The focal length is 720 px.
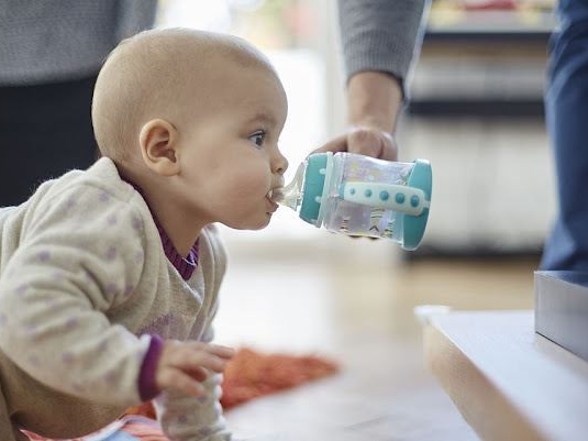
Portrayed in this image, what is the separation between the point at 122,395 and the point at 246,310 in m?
1.45

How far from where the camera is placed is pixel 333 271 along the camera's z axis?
303 centimetres

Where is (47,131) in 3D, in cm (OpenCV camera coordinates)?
(-41, -15, 118)

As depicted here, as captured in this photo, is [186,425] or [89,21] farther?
[89,21]

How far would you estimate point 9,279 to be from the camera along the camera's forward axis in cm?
59

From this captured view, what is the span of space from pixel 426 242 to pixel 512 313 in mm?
2066

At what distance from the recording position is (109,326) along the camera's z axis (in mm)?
599

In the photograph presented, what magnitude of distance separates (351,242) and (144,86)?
2.68 meters

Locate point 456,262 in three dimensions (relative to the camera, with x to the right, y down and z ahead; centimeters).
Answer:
(69, 18, 303)

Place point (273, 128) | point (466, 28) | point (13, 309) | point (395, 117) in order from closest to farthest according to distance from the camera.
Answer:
1. point (13, 309)
2. point (273, 128)
3. point (395, 117)
4. point (466, 28)

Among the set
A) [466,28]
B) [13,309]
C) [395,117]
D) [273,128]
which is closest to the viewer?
[13,309]

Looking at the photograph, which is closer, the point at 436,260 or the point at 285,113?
the point at 285,113

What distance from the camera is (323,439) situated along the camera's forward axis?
3.20 feet

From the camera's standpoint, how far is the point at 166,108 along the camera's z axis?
712mm

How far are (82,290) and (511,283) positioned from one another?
217cm

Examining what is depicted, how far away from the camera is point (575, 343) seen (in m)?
0.75

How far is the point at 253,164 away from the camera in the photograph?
0.73 meters

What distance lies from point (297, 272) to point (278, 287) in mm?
451

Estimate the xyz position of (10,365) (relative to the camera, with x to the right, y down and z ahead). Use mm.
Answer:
(-271, 139, 684)

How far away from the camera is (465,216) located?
3083 mm

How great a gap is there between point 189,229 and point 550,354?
402 millimetres

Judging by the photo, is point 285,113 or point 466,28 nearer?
point 285,113

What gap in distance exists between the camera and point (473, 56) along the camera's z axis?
299 centimetres
